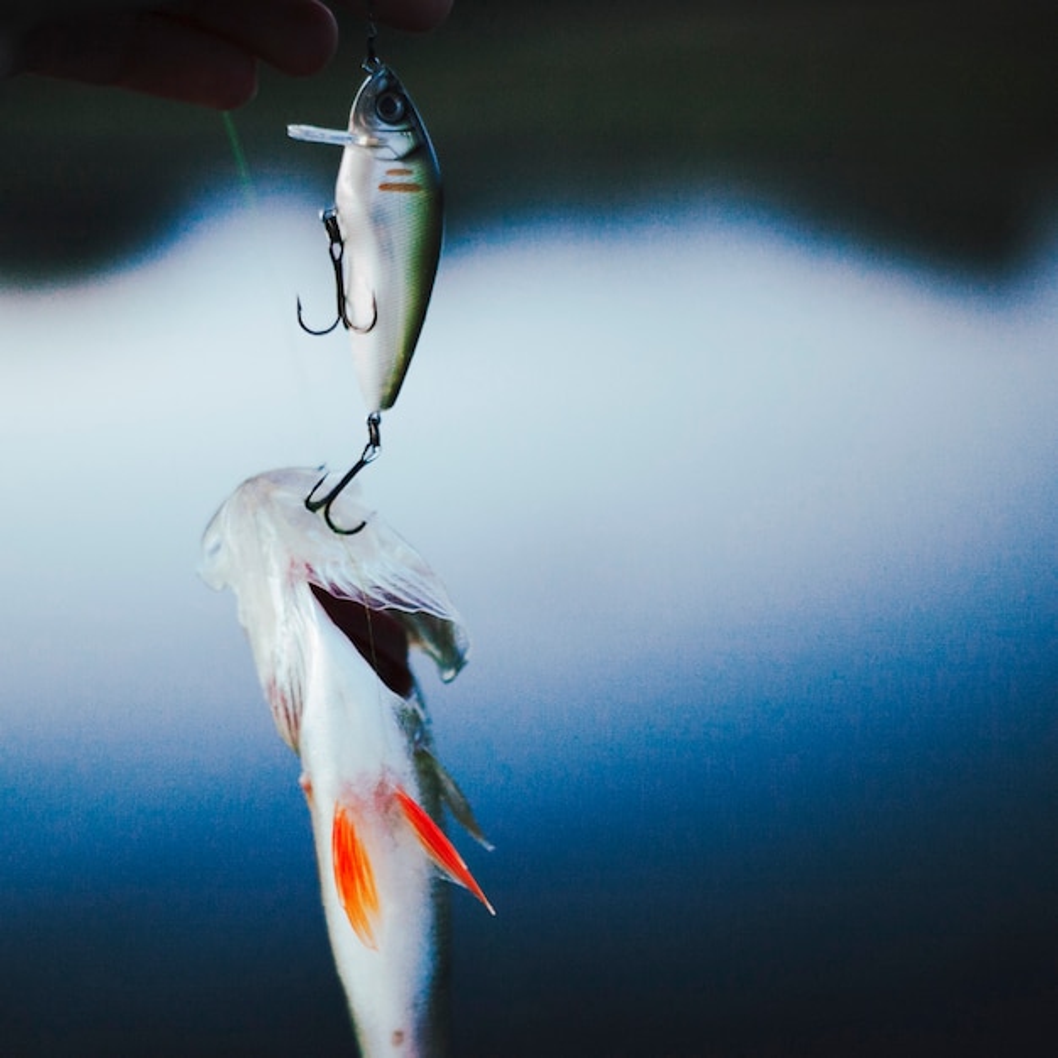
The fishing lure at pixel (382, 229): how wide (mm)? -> 17 millimeters
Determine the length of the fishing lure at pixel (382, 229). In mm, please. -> 58 millimeters
